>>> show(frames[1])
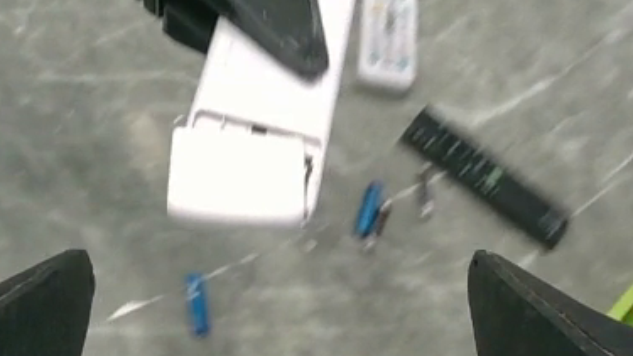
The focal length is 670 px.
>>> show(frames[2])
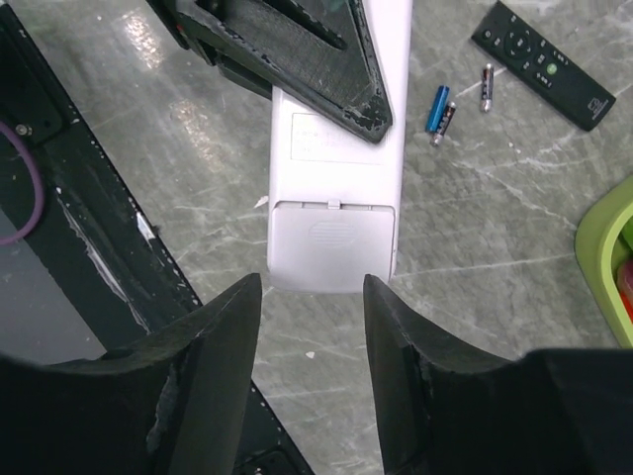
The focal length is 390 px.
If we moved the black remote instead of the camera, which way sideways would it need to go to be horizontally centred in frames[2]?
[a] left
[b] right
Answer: a
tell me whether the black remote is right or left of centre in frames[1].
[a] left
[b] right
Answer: b
